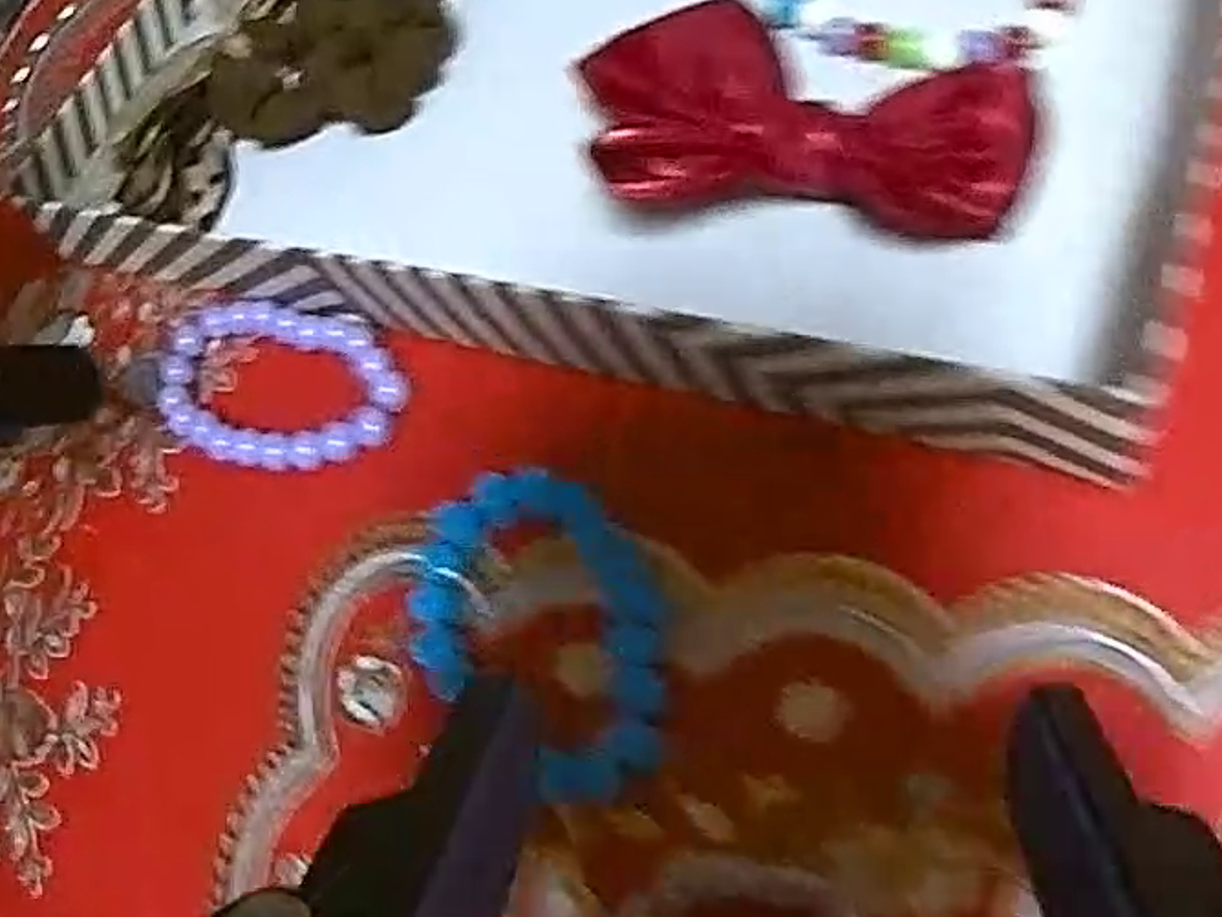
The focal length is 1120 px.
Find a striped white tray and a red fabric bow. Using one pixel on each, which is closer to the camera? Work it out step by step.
Striped white tray: at (1039, 341), depth ≈ 22.2 cm
Red fabric bow: at (694, 92), depth ≈ 24.9 cm
Comparison: 22.2 < 24.9
Closer to the camera: striped white tray
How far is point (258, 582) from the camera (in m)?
0.240
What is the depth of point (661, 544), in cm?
22.1
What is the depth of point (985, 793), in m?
0.184
